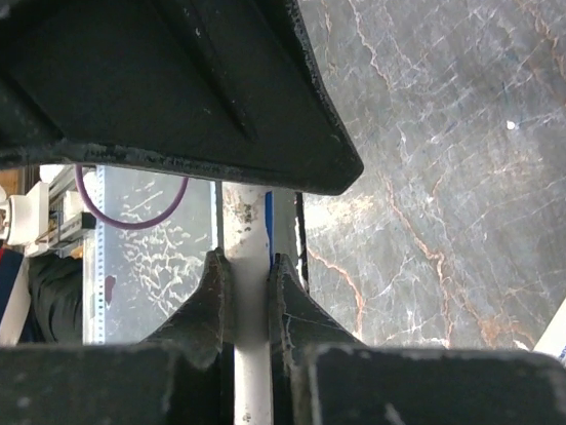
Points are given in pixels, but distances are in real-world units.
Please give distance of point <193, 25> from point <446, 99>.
20.8 cm
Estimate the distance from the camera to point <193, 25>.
8.8 cm
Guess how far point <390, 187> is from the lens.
28.7 cm
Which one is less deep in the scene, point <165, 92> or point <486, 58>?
point <165, 92>
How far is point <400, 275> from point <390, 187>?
5.6 cm
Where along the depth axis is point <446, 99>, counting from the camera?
26.0 cm
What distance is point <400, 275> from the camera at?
27.8 cm
